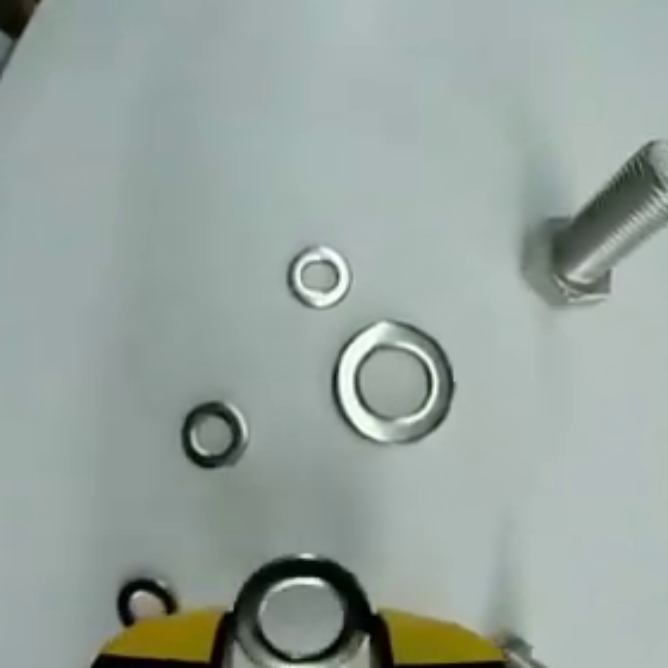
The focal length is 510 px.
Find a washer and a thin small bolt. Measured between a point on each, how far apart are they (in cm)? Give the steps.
Washer: pixel (387, 335), depth: about 14.6 cm
Thin small bolt: pixel (652, 189), depth: about 8.8 cm
Offset across the image: about 6.4 cm
Depth offset = 14.6 - 8.8 = 5.8 cm
Total distance = sqrt(offset across the image^2 + depth offset^2) = sqrt(6.4^2 + 5.8^2) = 8.6 cm
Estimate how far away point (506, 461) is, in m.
0.139
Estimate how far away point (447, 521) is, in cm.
13.6
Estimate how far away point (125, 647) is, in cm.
8.0
